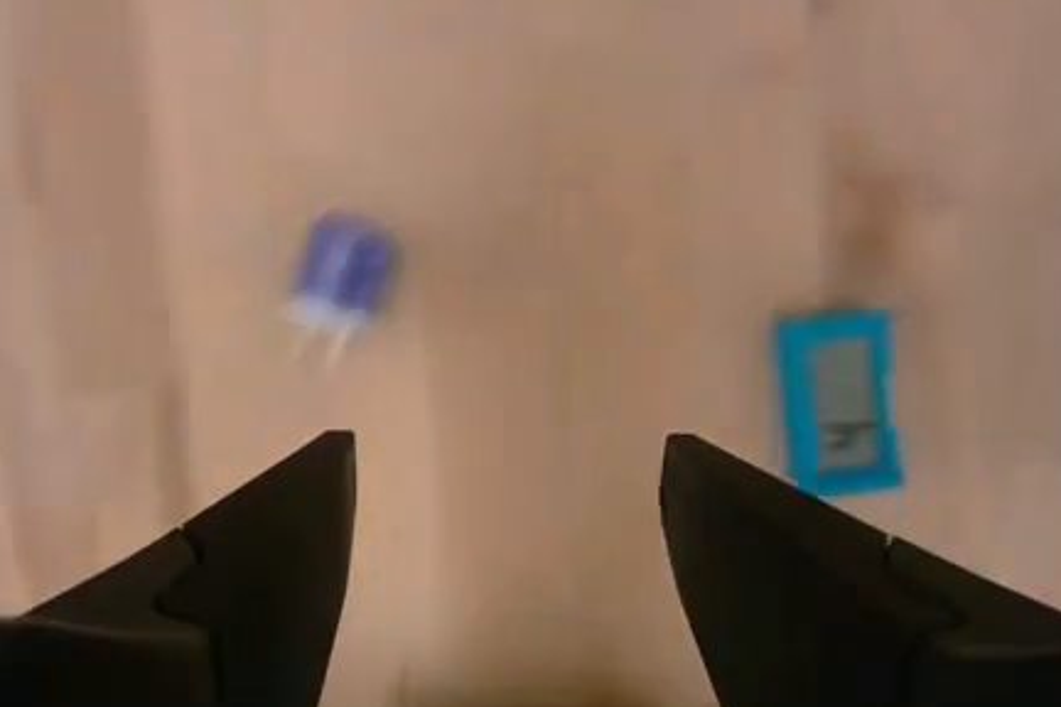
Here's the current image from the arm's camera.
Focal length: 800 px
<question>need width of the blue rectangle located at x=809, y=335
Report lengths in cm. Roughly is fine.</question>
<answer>4</answer>
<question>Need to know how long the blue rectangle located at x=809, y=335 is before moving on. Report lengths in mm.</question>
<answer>65</answer>
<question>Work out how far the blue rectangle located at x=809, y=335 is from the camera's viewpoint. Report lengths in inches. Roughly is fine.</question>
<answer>11</answer>
